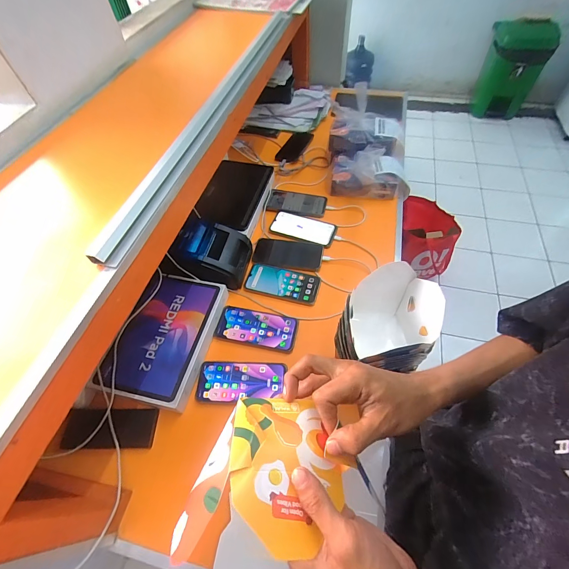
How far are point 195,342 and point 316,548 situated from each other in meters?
0.431

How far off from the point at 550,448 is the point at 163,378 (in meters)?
0.540

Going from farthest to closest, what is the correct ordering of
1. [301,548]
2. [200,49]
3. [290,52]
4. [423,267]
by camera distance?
[423,267] > [290,52] > [200,49] > [301,548]

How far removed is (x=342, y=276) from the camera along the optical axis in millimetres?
731

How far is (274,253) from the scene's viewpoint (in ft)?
2.542

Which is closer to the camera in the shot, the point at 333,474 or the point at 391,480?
the point at 333,474

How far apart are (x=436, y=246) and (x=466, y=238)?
0.601 meters

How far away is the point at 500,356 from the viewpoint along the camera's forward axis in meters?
0.337

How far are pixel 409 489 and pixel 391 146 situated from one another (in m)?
0.828

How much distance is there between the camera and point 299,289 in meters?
0.709

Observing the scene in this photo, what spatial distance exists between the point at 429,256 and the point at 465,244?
506mm

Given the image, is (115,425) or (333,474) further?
(115,425)

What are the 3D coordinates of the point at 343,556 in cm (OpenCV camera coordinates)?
(4.0, 18.2, 20.4)

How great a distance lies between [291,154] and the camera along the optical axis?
1.039 metres

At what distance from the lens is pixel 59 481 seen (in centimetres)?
48.9

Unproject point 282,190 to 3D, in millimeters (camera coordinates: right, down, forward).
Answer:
(-6, -280, 909)

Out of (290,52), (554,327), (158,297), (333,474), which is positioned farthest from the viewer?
(290,52)

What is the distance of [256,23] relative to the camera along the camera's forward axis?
0.895 metres

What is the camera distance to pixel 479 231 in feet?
6.556

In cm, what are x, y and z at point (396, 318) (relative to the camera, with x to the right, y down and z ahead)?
(18.2, 5.5, 49.5)

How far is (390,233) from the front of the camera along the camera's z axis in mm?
995

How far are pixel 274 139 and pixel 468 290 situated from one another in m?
1.451

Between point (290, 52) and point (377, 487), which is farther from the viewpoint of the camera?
point (290, 52)
